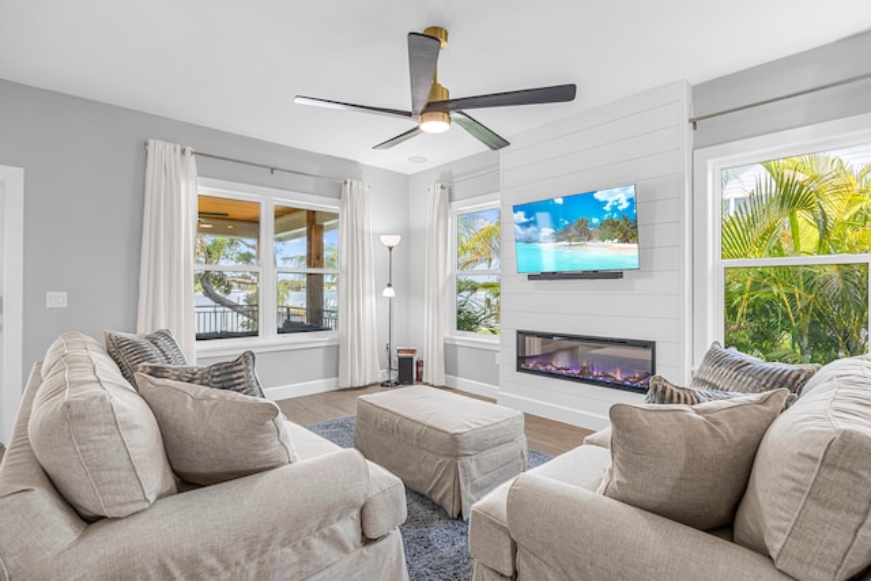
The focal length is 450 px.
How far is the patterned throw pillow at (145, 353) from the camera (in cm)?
211.6
